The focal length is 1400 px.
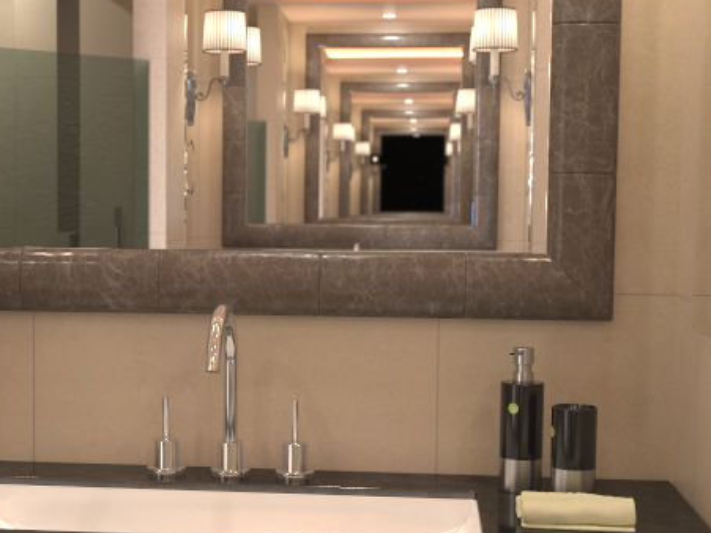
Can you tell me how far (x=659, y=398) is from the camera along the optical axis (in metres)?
2.15

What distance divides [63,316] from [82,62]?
0.40m

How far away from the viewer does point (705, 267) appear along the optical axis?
6.23ft

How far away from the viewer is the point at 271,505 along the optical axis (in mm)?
2050

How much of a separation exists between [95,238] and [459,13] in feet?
2.15

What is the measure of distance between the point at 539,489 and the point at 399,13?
0.74 meters

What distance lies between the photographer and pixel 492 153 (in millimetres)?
2128

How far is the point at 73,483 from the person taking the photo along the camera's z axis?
2067mm

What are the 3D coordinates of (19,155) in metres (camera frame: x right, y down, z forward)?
(-0.53, -0.17, 2.17)

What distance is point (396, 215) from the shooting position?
214 centimetres

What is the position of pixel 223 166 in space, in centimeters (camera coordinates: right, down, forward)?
(-20, -15, 215)

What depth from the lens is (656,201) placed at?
7.01 ft

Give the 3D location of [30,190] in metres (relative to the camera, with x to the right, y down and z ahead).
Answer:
(-0.51, -0.12, 2.17)

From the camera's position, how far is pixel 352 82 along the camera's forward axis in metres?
2.13

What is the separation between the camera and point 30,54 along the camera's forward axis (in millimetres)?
2159

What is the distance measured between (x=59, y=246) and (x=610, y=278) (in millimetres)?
847

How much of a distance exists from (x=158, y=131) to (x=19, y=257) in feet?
0.96

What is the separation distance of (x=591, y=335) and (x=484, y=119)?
1.20 ft
